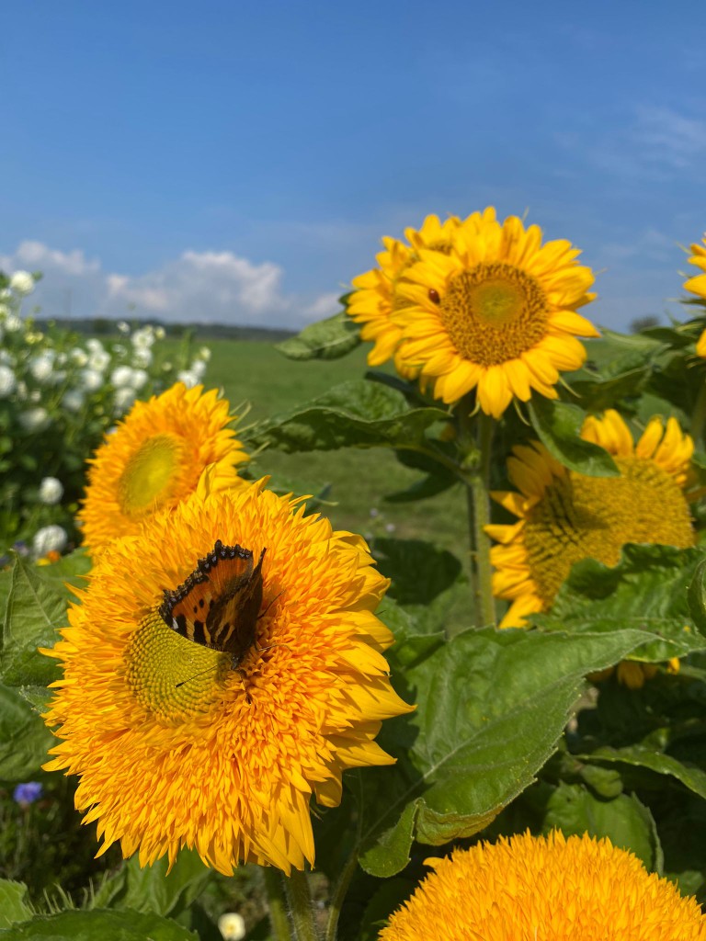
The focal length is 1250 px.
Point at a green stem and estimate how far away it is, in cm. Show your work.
Position in the image: (477, 505)
Edge pixels: (468, 402), (484, 626)
Apparent span = sqrt((484 - 468)^2 + (626 - 402)^2) = 225 px
Physical span: about 13.0 cm
Distance = focal length * physical span / apparent span = 1250 * 13.0 / 225 = 72.2 cm
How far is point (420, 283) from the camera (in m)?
0.709
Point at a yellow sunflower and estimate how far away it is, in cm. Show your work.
Position in the image: (210, 710)
Edge pixels: (140, 857), (312, 515)
Apparent span = sqrt((312 - 140)^2 + (857 - 515)^2) = 383 px
Physical span: about 15.6 cm
Distance = focal length * physical span / apparent span = 1250 * 15.6 / 383 = 50.9 cm
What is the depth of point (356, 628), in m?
0.506
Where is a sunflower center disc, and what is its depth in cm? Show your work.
Position in the image: (603, 520)
Edge pixels: (526, 549), (680, 488)
Apparent span = sqrt((680 - 526)^2 + (549 - 488)^2) = 166 px
Physical span: about 9.6 cm
Distance = focal length * physical span / apparent span = 1250 * 9.6 / 166 = 72.3 cm
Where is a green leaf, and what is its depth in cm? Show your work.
Position in the image: (472, 731)
Edge pixels: (361, 864), (616, 632)
Apparent span = sqrt((616 - 361)^2 + (864 - 632)^2) = 345 px
Physical span: about 15.7 cm
Distance = focal length * physical span / apparent span = 1250 * 15.7 / 345 = 56.9 cm
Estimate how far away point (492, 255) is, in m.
0.710
